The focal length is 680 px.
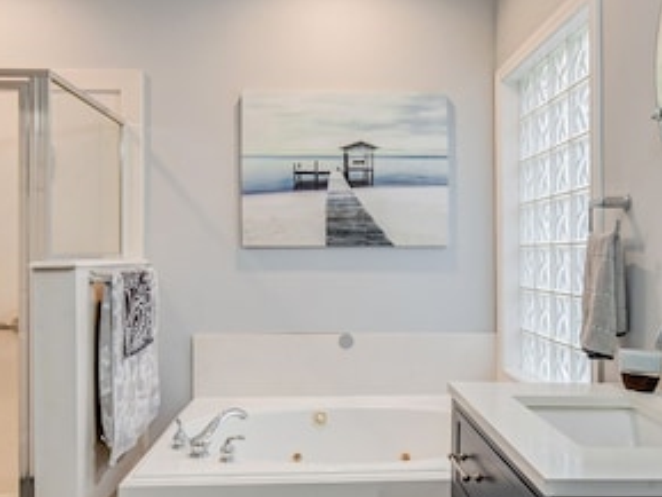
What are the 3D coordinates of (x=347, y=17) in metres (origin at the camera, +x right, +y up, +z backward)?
(0.08, 1.10, -3.28)

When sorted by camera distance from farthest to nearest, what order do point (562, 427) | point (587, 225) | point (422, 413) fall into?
point (422, 413) > point (587, 225) > point (562, 427)

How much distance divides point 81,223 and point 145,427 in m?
0.87

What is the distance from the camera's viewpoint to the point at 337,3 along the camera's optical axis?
10.7 feet

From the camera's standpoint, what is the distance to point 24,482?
2.37m

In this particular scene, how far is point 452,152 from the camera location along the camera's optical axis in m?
3.26

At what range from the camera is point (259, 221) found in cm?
322

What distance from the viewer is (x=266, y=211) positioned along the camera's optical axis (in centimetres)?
322

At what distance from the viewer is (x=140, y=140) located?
10.5ft

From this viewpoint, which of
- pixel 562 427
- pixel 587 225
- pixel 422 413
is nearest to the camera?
pixel 562 427

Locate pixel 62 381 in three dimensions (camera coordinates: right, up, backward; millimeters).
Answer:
(-919, -458, -2343)

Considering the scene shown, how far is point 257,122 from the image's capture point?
3.22 meters

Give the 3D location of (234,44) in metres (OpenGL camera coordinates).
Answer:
(-0.45, 0.96, -3.26)

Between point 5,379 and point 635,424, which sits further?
point 5,379

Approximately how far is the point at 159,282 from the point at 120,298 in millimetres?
670

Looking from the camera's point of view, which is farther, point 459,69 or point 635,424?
point 459,69

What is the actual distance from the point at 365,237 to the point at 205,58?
1.13 meters

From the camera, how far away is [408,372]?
3232mm

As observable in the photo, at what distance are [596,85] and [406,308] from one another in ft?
4.77

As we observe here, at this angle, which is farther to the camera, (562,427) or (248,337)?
(248,337)

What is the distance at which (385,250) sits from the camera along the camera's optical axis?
10.7ft

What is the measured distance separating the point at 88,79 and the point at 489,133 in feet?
6.25

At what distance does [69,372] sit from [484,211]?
1.97 m
